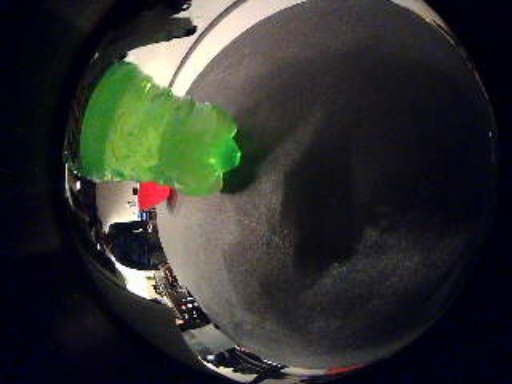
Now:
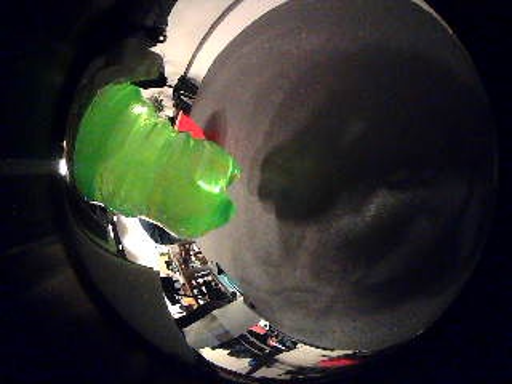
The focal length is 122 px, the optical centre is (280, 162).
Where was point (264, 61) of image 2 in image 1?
[214, 96]
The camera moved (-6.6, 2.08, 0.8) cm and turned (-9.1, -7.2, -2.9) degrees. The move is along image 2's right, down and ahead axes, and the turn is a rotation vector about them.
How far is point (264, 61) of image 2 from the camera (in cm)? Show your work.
In image 1: (214, 96)
Lens distortion: too large to triangulate
Depth ≈ 17.9 cm
